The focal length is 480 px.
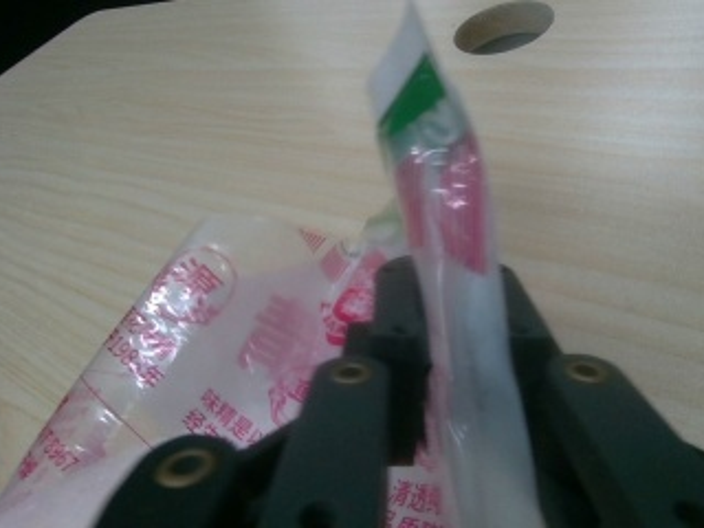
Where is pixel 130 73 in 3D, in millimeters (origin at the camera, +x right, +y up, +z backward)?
(-178, 154, -403)

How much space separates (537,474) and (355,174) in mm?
158

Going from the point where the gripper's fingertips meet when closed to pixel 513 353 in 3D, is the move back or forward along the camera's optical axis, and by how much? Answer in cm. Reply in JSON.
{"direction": "back", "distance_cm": 3.3}

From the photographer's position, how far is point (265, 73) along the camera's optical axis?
30.7 centimetres

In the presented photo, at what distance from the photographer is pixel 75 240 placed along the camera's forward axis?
0.874 ft

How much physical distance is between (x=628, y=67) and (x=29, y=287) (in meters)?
0.297

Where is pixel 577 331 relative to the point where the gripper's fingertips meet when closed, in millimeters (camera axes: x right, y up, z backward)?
(44, -12, -17)

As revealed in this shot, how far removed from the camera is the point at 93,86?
0.416 metres

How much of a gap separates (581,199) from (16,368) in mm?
238

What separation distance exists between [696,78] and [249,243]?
184 mm

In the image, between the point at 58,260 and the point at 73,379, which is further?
the point at 58,260

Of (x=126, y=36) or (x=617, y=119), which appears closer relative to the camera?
(x=617, y=119)

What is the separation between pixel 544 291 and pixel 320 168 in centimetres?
12.1

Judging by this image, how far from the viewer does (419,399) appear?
80mm

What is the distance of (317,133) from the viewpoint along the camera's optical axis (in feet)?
0.790

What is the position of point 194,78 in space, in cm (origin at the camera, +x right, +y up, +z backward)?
(-11.0, 13.1, -34.7)

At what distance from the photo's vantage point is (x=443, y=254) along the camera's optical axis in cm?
9.4

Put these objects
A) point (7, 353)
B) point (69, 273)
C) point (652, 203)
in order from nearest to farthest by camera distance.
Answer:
point (652, 203) < point (7, 353) < point (69, 273)

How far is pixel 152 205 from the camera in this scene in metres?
0.258

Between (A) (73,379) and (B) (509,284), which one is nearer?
(B) (509,284)

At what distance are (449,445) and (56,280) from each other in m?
0.236

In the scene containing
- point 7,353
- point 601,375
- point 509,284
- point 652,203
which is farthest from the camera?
point 7,353

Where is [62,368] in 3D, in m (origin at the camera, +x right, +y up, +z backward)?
(-0.117, -0.043, -0.205)

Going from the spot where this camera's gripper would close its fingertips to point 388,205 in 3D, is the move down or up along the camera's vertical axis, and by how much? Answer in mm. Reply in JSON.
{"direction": "up", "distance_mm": 29}

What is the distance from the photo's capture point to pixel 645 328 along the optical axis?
0.120 metres

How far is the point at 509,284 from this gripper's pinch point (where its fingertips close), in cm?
2.2

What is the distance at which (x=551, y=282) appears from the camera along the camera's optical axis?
0.459ft
